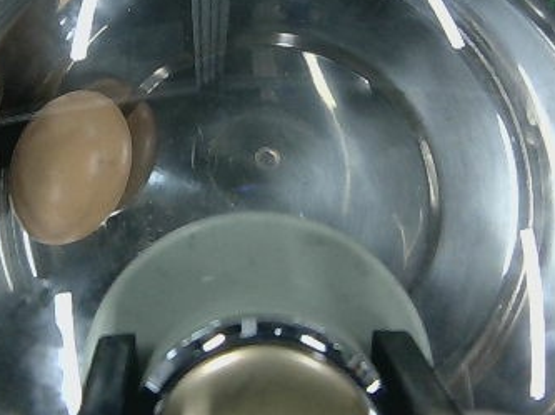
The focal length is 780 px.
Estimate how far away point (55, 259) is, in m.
0.280
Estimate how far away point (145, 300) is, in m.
0.158
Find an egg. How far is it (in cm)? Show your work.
Position in the image: (70, 164)
Endpoints: (36, 237), (106, 97)
Size in the image = sqrt((106 - 36)^2 + (237 - 97)^2) = 157 px
Physical size ≈ 5.5 cm
Depth = focal length * physical size / size in the image = 780 * 5.5 / 157 = 27.3 cm
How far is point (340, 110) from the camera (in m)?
0.292
